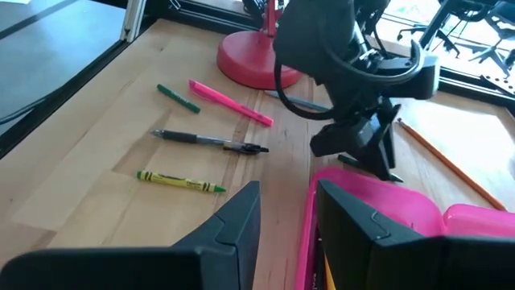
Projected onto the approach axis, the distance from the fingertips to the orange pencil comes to 19.9 cm.
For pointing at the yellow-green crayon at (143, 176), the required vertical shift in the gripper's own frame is down.
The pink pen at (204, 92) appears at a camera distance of 36.9 cm.
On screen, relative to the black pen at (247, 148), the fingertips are lower.
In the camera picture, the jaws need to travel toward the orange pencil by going down.
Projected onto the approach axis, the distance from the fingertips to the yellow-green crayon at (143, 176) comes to 14.4 cm.
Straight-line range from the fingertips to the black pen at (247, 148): 21.0 cm.
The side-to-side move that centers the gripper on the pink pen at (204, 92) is 9.2 cm to the left.
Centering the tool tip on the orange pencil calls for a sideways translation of 29.3 cm to the right.
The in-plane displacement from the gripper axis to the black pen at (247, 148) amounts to 2.9 cm to the left and 5.7 cm down.
